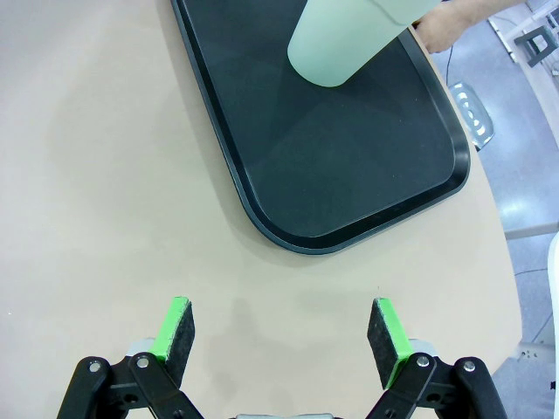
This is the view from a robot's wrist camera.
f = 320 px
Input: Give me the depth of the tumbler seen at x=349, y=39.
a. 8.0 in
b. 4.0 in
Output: a. 8.0 in
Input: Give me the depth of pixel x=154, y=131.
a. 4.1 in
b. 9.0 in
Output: b. 9.0 in
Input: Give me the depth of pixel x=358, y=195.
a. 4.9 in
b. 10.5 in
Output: b. 10.5 in
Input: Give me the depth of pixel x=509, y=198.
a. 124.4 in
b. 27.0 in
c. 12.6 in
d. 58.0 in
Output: d. 58.0 in
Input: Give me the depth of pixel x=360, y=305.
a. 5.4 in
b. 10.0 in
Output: b. 10.0 in
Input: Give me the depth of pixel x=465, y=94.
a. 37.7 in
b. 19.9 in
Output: a. 37.7 in
